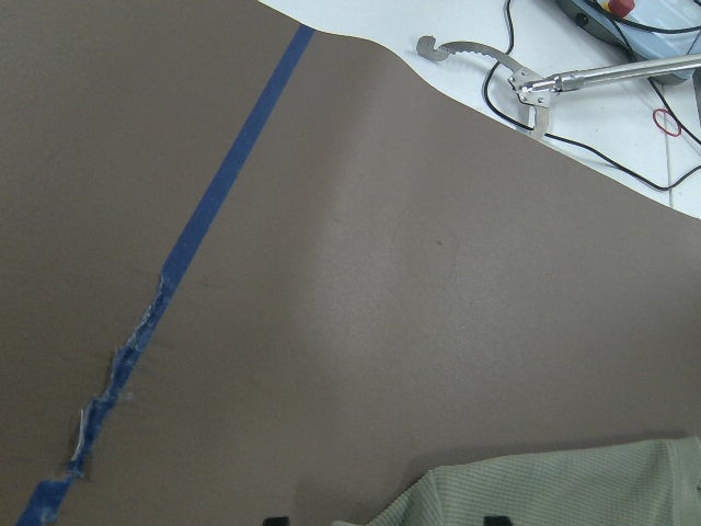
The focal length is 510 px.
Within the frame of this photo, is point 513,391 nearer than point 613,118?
Yes

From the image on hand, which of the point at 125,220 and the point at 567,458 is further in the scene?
the point at 567,458

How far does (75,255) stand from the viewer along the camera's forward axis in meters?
0.219

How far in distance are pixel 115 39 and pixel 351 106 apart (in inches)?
5.30

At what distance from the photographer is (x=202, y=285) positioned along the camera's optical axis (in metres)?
0.232

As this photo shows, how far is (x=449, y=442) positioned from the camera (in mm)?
238

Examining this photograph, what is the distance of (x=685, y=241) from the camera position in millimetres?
359

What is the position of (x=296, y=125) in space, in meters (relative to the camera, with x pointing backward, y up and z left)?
(-0.289, 0.080, 0.031)

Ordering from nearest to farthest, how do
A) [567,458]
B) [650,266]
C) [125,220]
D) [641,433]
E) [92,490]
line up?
[92,490] < [125,220] < [567,458] < [641,433] < [650,266]

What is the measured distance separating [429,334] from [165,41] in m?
0.218

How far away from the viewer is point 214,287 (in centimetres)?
23.3

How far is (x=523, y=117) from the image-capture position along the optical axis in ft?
1.728

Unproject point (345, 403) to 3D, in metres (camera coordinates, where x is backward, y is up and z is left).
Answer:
(-0.229, -0.062, 0.002)

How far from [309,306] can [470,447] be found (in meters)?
0.101

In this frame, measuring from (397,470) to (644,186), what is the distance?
0.473 meters

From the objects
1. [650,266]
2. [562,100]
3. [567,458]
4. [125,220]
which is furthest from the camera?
[562,100]

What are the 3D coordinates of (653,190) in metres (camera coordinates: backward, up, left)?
(-0.550, 0.082, -0.327)

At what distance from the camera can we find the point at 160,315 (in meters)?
0.220

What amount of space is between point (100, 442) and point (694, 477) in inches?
11.68

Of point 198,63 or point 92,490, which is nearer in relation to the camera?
point 92,490

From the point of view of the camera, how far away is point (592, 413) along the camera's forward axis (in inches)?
10.66

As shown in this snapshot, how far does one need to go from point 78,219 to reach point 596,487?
0.277 meters

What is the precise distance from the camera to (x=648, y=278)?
0.330 m
